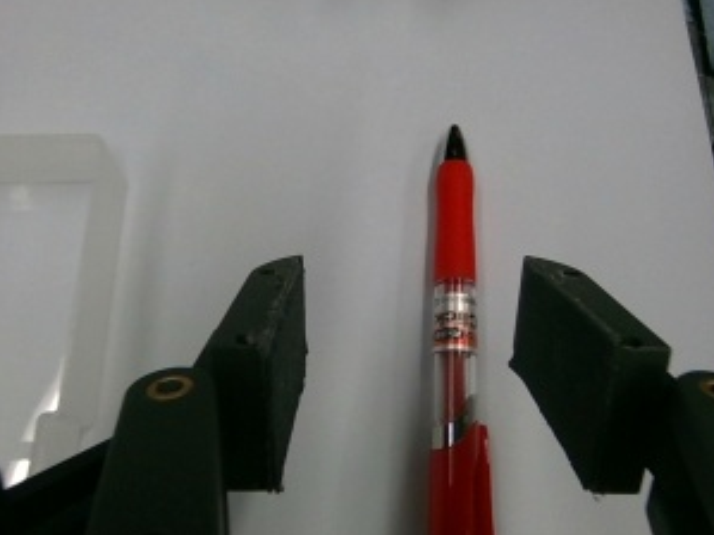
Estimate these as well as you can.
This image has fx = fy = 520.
- Estimate depth: the point at (622,464).
1: 0.07 m
2: 0.12 m
- 1
- Which of the two, the point at (201,297) or the point at (170,132), is further from the camera?
1: the point at (170,132)
2: the point at (201,297)
- 1
- camera distance: the point at (20,29) less than the point at (361,211)?
1: No
2: Yes
- 1
- What distance is the point at (299,68) from the camera at?
1: 0.38 m
2: 0.18 m
3: 1.69 m
4: 0.80 m
- 2
